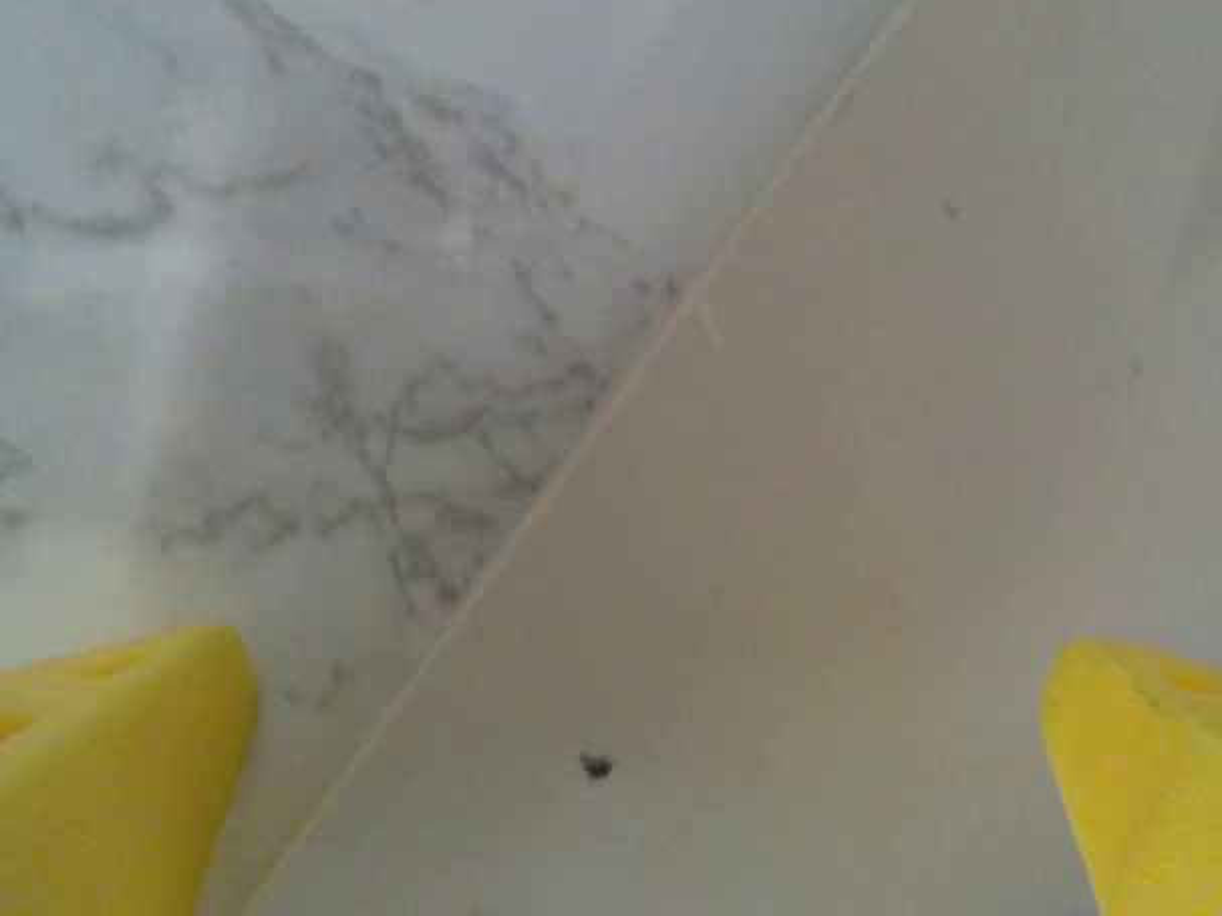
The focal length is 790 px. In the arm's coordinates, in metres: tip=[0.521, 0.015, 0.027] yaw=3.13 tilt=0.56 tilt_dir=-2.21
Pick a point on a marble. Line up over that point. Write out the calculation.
Marble: pixel (351, 220)
Going straight down, the gripper lands at: (617, 640)
Gap right in the image ≈ -0.034 m
Gap up in the image ≈ 0.055 m
Image right, in the arm's axes = (cos(yaw), sin(yaw)) = (cos(3.13), sin(3.13)) = (-1.000, 0.012)
Image up, in the arm's axes = (-sin(yaw), cos(yaw)) = (-0.012, -1.000)
Move = gap right × image right + gap up × image up = -0.034 × (-1.000, 0.012) + 0.055 × (-0.012, -1.000) = (0.033, -0.055) m
Target = tip + move = (0.521, 0.015) + (0.033, -0.055) = (0.554, -0.040) m
Length of the move = √(0.033² + (-0.055)²) = 0.064 m
Lined up to begin with (within 0.02 m)? 0.064 ≥ 0.02, so no
